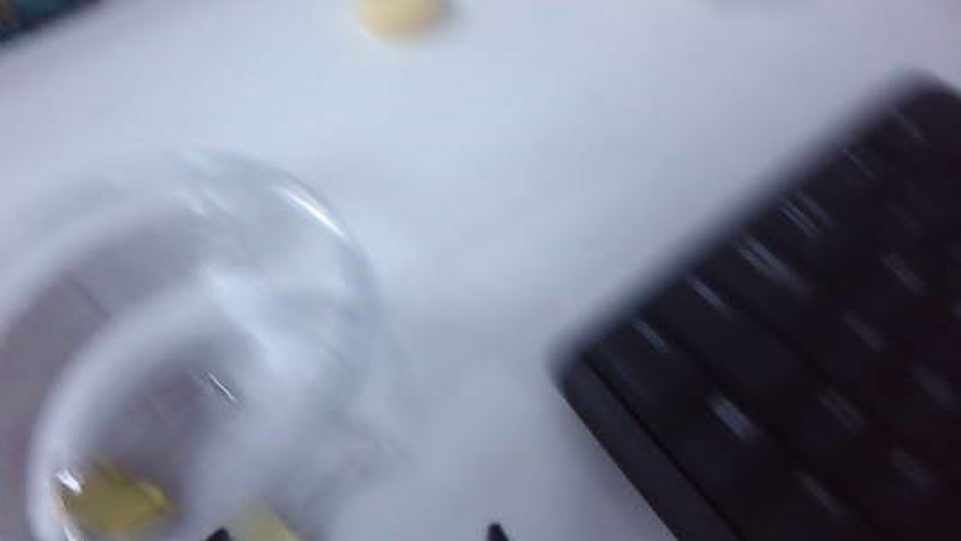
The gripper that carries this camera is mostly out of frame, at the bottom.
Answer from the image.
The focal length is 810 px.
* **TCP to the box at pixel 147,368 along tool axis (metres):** 0.12
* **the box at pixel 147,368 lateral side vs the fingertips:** left
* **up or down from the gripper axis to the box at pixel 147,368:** down
